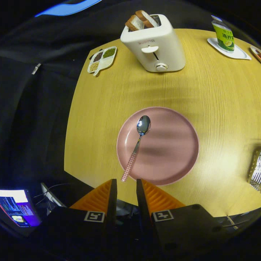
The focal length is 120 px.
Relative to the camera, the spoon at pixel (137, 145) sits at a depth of 31.1 centimetres.
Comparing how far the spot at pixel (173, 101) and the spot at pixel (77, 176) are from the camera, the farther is the spot at pixel (77, 176).
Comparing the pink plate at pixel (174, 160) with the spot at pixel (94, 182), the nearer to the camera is the pink plate at pixel (174, 160).
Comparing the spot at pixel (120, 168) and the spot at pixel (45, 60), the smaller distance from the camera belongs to the spot at pixel (120, 168).
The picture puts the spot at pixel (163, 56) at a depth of 22.4 centimetres.
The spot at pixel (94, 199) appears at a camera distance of 8.7 centimetres.
